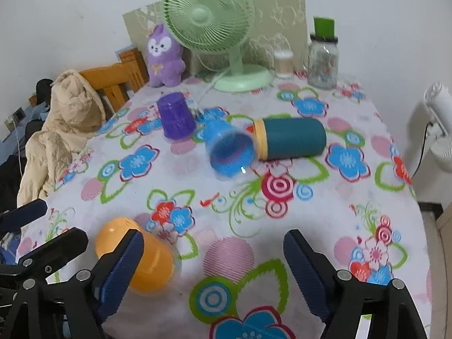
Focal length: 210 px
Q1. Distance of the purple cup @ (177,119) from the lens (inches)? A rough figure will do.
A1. 14 inches

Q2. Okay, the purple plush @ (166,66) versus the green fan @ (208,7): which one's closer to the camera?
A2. The green fan

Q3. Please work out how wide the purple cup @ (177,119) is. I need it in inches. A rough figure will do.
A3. 2 inches

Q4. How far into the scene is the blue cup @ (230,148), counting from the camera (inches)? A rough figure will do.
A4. 13 inches

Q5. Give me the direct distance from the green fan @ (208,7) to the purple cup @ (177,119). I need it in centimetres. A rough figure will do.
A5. 25 centimetres

